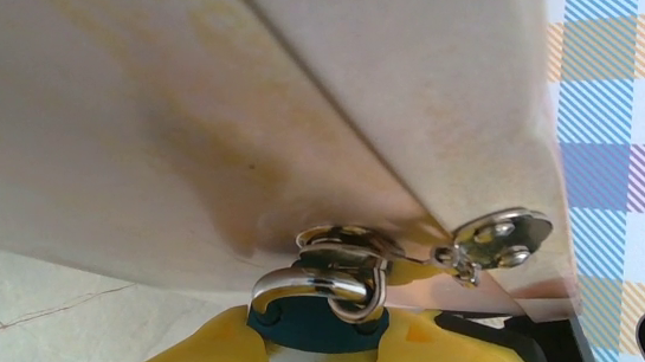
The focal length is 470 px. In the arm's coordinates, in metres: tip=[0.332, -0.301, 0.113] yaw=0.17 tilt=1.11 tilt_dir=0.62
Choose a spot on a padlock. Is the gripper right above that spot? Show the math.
Padlock: at (317, 328)
Spot straight below the gripper: (54, 278)
Gap right in the image ≈ -0.010 m (as if seen from straight overhead; perspective puts the point's pixel right of the landing spot)
Gap up in the image ≈ 0.007 m (as if seen from straight overhead; perspective puts the point's pixel below the landing spot)
Image right, in the arm's axes = (cos(yaw), sin(yaw)) = (cos(0.17), sin(0.17)) = (0.986, 0.169)
Image up, in the arm's axes = (-sin(yaw), cos(yaw)) = (-0.169, 0.986)
Move = gap right × image right + gap up × image up = -0.010 × (0.986, 0.169) + 0.007 × (-0.169, 0.986) = (-0.011, 0.005) m
Goal = tip + move = (0.332, -0.301) + (-0.011, 0.005) = (0.321, -0.296) m
Distance to move = √((-0.011)² + 0.005²) = 0.012 m
Lined up (within 0.02 m)? 0.012 < 0.02, so yes
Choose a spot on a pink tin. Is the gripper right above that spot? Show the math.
Pink tin: at (305, 58)
Spot straight below the gripper: (54, 278)
Gap right in the image ≈ -0.037 m (as if seen from straight overhead; perspective puts the point's pixel right of the landing spot)
Gap up in the image ≈ 0.048 m
Image right, in the arm's axes = (cos(yaw), sin(yaw)) = (cos(0.17), sin(0.17)) = (0.986, 0.169)
Image up, in the arm's axes = (-sin(yaw), cos(yaw)) = (-0.169, 0.986)
Move = gap right × image right + gap up × image up = -0.037 × (0.986, 0.169) + 0.048 × (-0.169, 0.986) = (-0.045, 0.041) m
Goal = tip + move = (0.332, -0.301) + (-0.045, 0.041) = (0.287, -0.260) m
Distance to move = √((-0.045)² + 0.041²) = 0.061 m
Lined up (within 0.02 m)? 0.061 ≥ 0.02, so no
